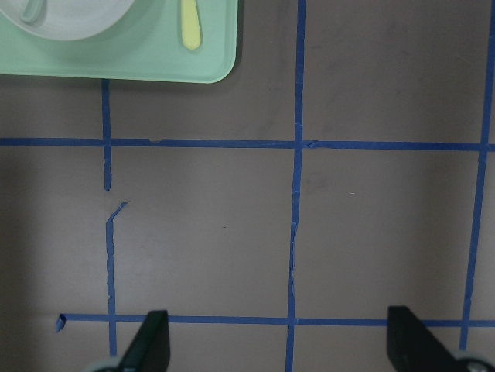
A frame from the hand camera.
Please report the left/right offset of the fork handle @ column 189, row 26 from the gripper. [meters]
In the left-right direction, the fork handle @ column 189, row 26 is displaced from the claw by 0.09 meters to the left.
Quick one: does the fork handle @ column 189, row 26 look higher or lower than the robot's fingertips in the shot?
In the shot, the fork handle @ column 189, row 26 appears higher than the robot's fingertips.
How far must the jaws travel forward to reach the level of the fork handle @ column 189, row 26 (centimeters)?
Only counting the approach direction, the fork handle @ column 189, row 26 is forward of the fingertip plane by 30 centimeters.
